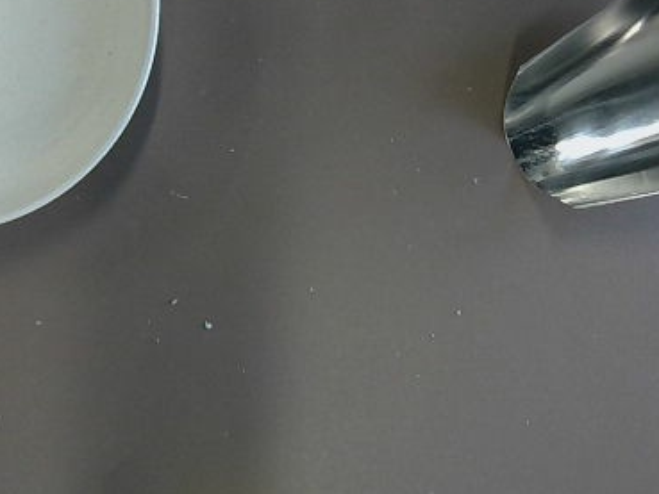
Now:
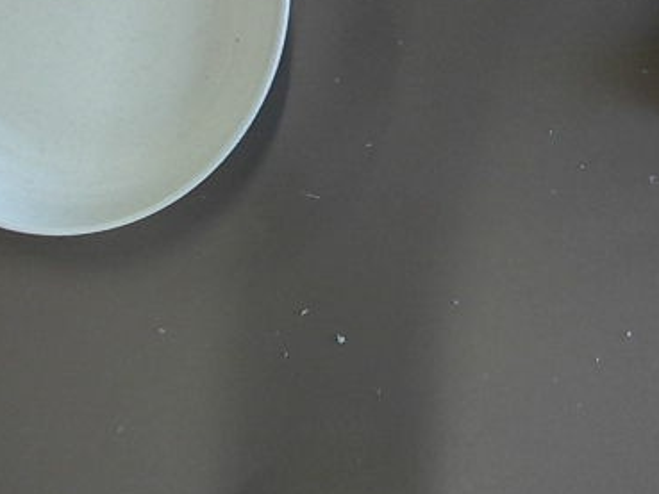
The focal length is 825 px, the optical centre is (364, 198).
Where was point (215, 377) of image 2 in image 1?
[90, 363]
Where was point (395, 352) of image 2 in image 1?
[257, 334]
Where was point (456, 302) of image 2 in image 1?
[311, 288]
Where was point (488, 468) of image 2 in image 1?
[340, 434]
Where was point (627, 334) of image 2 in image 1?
[457, 312]
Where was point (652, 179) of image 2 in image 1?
[476, 179]
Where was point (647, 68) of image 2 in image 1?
[471, 85]
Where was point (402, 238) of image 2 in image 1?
[263, 232]
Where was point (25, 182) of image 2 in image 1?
out of view
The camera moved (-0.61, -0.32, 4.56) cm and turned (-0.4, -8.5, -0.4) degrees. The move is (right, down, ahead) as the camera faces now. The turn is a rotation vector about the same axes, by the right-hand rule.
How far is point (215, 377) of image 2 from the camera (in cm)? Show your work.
Same point in image 1: (90, 363)
Lens distortion: small
Without the rotation = (90, 363) rotated by (0.4, 8.5, 0.4) degrees = (220, 350)
Shift in y = 350 - 377 = -27 px
Pixels from centre = 350 - 198 = 152 px
Depth = (focal length * move down - pixels from centre * move ahead) / shift = (825 * (-0.32) - 152 * 4.56) / (-27) = (-264 - 693.12) / (-27) = -957.12 / (-27) = 35.4 cm
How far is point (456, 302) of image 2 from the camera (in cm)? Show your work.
Same point in image 1: (311, 288)
Lens distortion: small
Without the rotation = (311, 288) rotated by (0.4, 8.5, 0.4) degrees = (433, 282)
Shift in x = 433 - 456 = -23 px
Pixels from centre = 433 - 364 = 69 px
Depth = (focal length * move right - pixels from centre * move ahead) / shift = (825 * (-0.61) - 69 * 4.56) / (-23) = (-503.25 - 314.64) / (-23) = -817.89 / (-23) = 35.6 cm
